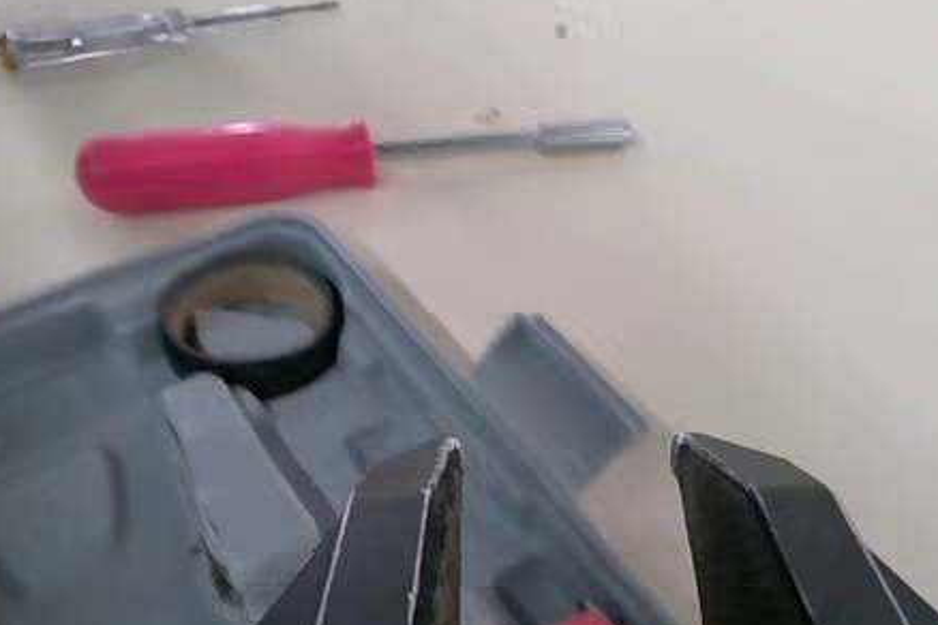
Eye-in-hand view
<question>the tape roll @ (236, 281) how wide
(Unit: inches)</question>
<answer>1.7 inches</answer>
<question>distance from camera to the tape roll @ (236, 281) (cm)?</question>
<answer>20.7 centimeters</answer>
